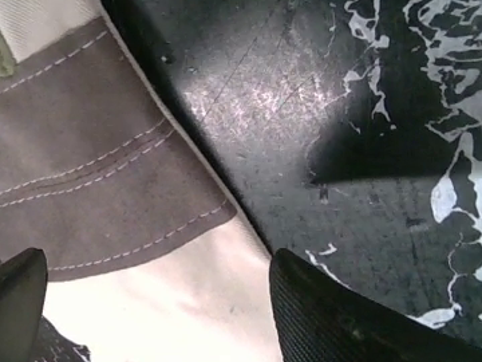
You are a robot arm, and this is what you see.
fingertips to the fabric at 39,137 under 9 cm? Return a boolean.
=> True
